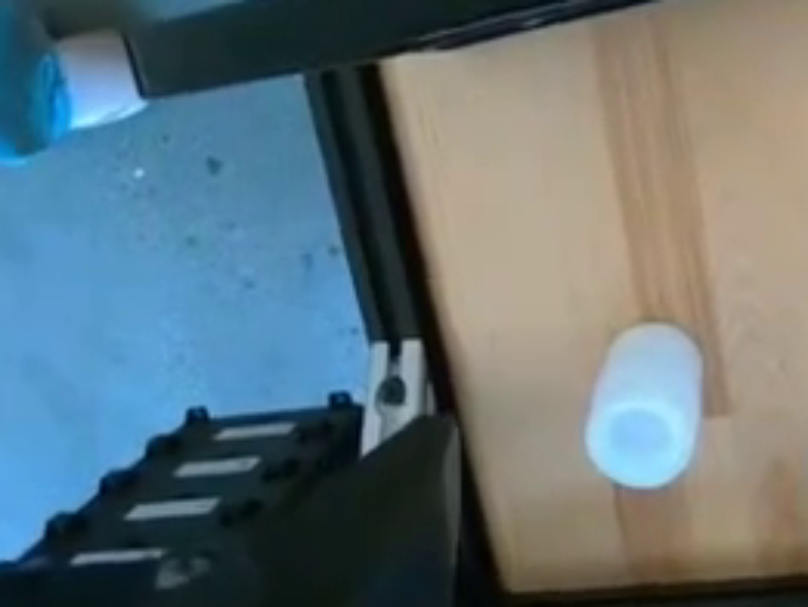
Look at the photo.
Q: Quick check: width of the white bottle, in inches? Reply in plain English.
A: The real width of the white bottle is roughly 1.4 inches.
